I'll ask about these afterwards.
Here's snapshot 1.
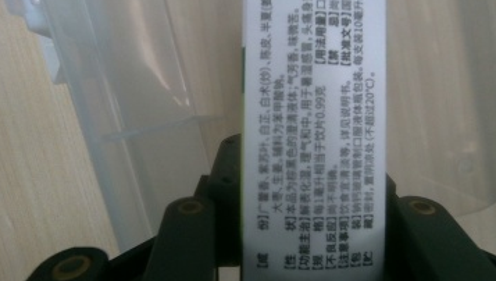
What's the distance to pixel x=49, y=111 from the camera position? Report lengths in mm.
177 mm
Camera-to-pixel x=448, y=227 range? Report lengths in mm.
64 mm
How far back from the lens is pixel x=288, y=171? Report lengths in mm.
65 mm
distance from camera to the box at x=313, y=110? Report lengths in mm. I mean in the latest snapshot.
65 mm
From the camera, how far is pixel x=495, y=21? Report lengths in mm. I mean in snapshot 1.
164 mm
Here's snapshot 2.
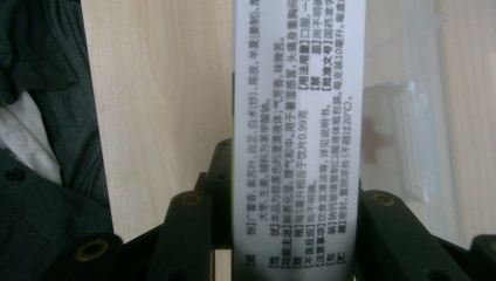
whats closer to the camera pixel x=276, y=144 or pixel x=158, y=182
pixel x=276, y=144
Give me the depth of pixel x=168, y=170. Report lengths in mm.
219 mm
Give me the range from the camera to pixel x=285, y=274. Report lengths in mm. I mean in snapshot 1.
66 mm
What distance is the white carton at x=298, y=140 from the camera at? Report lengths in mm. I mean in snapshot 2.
65 mm
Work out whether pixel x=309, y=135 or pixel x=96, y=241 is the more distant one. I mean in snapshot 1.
pixel x=96, y=241
